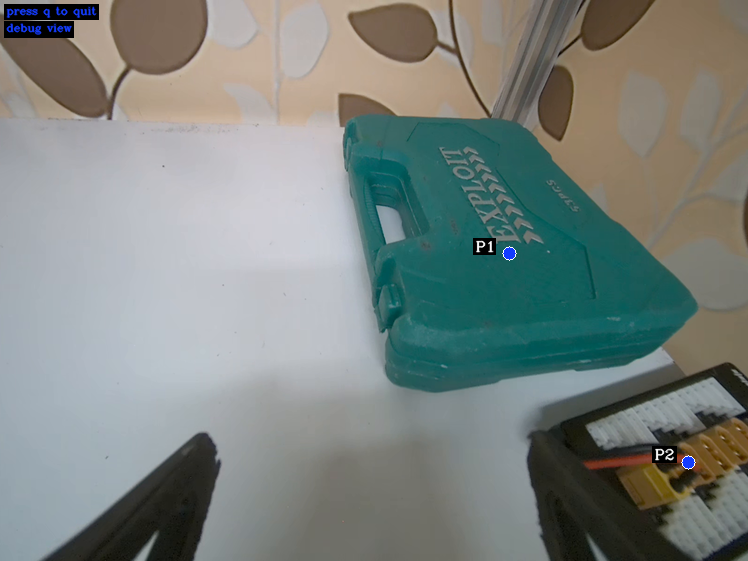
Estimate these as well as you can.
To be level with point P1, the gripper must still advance 4.8 inches.
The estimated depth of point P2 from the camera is 5.9 inches.
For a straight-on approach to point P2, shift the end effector 6.0 inches to the right and 2.1 inches down.
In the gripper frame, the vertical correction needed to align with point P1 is 0.4 inches up.
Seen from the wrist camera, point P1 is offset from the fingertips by 3.5 inches to the right.
